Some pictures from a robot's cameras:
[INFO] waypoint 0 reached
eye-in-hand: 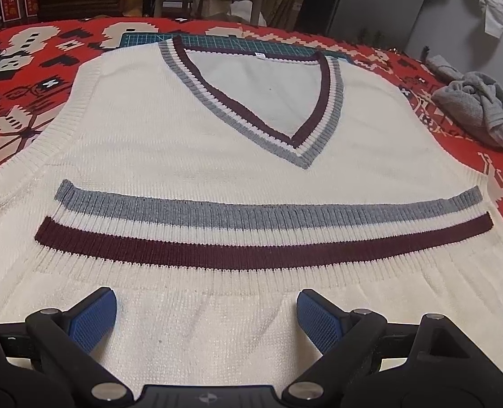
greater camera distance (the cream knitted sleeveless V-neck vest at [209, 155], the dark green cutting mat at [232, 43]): the dark green cutting mat
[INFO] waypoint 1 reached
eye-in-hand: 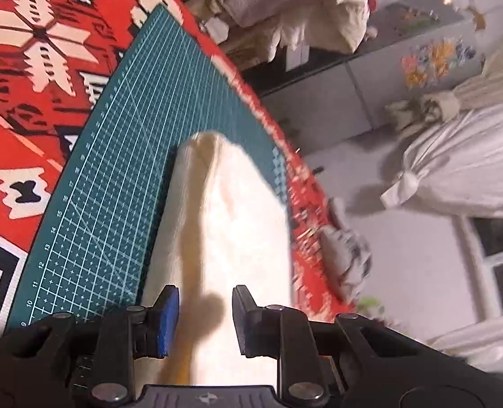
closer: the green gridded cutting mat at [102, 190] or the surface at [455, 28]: the green gridded cutting mat at [102, 190]
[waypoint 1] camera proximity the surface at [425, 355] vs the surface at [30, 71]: the surface at [425, 355]
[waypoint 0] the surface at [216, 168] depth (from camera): 8.5 inches
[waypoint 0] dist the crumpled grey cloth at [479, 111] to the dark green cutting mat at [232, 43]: 12.6 inches
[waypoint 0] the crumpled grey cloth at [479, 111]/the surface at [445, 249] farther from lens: the crumpled grey cloth at [479, 111]
